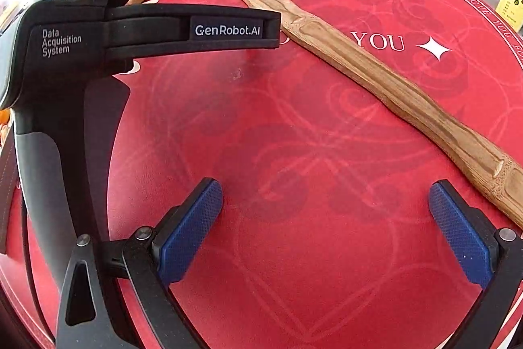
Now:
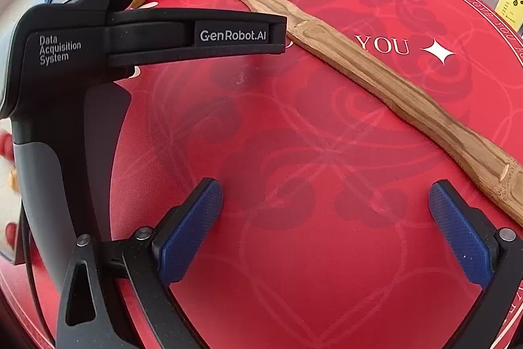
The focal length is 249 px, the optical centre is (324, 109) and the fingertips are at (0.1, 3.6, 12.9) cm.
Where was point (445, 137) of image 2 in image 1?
[439, 133]
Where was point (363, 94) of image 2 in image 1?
[358, 90]
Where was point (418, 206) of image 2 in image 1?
[410, 201]
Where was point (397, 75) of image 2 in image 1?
[391, 71]
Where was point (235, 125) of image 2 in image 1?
[231, 119]
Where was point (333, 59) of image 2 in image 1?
[328, 55]
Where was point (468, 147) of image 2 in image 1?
[462, 143]
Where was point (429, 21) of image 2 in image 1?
[426, 19]
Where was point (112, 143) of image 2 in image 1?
[111, 136]
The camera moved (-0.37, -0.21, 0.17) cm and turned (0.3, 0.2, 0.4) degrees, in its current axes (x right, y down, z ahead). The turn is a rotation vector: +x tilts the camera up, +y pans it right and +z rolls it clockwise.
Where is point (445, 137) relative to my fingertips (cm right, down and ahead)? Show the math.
Same point in image 1: (439, 133)
Lens distortion: too large to triangulate
Estimated depth ≈ 12.3 cm
Right of the camera ≈ 6.5 cm
Down from the camera ≈ 1.5 cm
From the fingertips = (right, down, depth) - fingertips = (6.5, 1.5, 12.3) - (0.1, 3.6, 12.9) = (6.4, -2.1, -0.6) cm
Between the fingers? no
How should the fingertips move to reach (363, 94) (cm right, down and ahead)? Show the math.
Same point in image 1: (358, 90)
Lens distortion: small
Corrected for the turn = (358, 90) rotated by (-0.3, -0.2, -0.4) degrees = (357, 91)
Disparity in x = 357 - 363 = -6 px, too small to triangulate
Estimated depth ≈ 15.0 cm
Right of the camera = (x - centre x) × depth / focal length = (363 - 324) × 15.0 / 249 = 2.3 cm
Down from the camera = (y - centre y) × depth / focal length = (94 - 109) × 15.0 / 249 = -0.9 cm
From the fingertips = (right, down, depth) - fingertips = (2.3, -0.9, 15.0) - (0.1, 3.6, 12.9) = (2.2, -4.5, 2.1) cm
Between the fingers? no
